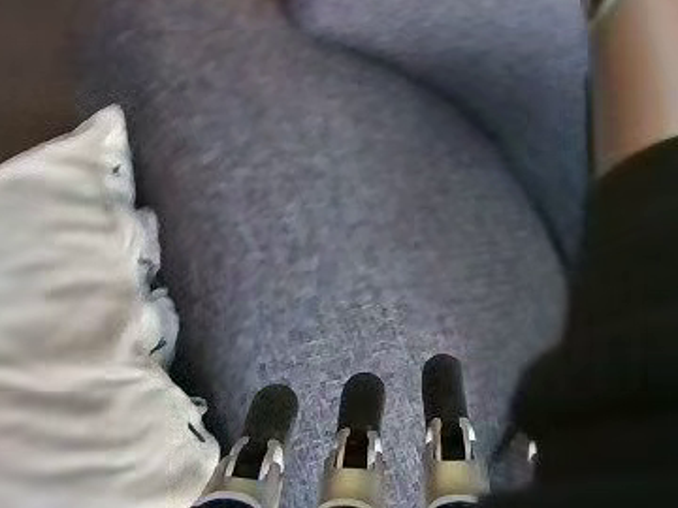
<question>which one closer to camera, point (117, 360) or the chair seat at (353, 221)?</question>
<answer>point (117, 360)</answer>
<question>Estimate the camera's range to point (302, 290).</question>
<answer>~44.3 cm</answer>
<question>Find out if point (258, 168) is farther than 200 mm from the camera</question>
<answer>yes</answer>
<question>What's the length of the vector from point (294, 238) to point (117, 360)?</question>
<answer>~15.4 cm</answer>
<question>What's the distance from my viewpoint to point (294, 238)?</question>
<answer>~46.2 cm</answer>
